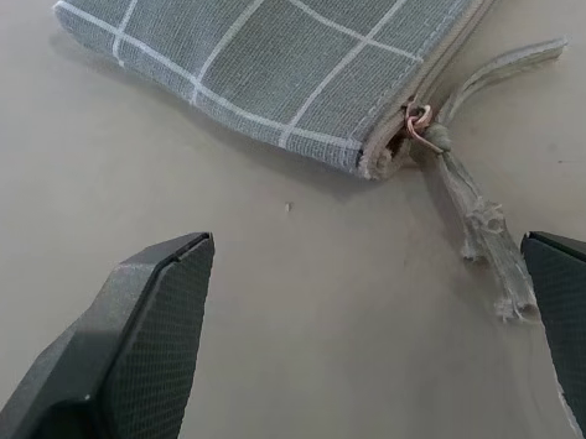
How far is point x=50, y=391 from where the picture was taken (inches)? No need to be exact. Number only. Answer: 2
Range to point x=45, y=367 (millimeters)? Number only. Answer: 62
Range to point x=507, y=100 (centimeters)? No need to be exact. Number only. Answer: 14
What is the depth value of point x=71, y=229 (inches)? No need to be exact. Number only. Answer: 5
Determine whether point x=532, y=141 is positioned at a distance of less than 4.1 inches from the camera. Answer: No
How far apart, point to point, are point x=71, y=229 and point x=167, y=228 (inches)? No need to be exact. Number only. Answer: 1
